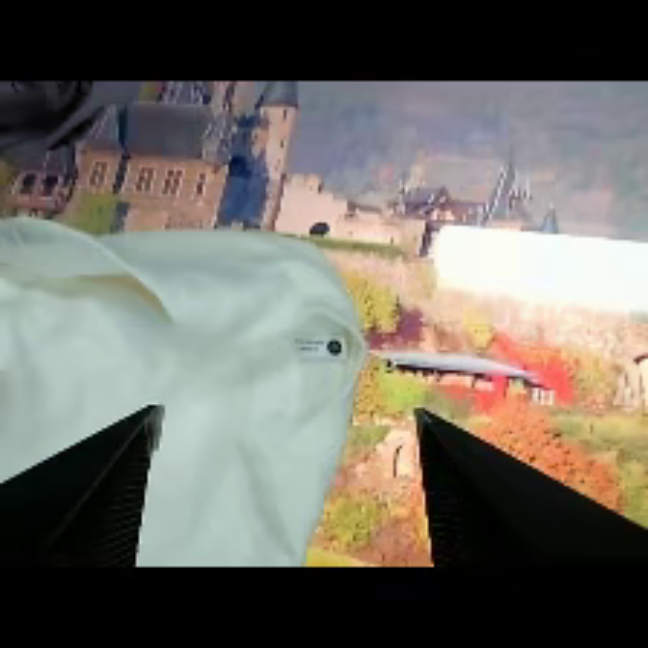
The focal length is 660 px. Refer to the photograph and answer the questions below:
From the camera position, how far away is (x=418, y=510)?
42.4cm

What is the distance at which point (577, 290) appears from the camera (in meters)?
0.44

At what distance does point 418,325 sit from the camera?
18.11 inches

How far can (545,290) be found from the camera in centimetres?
44.4

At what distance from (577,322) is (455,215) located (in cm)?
11.2

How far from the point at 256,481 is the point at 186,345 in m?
0.10

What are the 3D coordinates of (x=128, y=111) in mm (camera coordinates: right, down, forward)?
(-131, -214, 577)

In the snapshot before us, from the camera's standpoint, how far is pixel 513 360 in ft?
1.43

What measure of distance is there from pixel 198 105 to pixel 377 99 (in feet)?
0.50

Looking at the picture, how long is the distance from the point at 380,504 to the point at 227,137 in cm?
31.8

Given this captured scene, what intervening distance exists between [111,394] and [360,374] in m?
0.17

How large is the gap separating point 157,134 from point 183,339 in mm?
220

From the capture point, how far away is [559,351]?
0.43 metres

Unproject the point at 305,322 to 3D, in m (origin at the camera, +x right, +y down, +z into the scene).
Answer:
(0.017, -0.023, 0.447)

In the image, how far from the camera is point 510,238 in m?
0.46

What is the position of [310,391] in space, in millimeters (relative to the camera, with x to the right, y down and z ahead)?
(21, 23, 439)

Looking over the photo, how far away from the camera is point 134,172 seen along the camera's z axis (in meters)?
0.56

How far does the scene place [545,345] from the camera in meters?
0.43
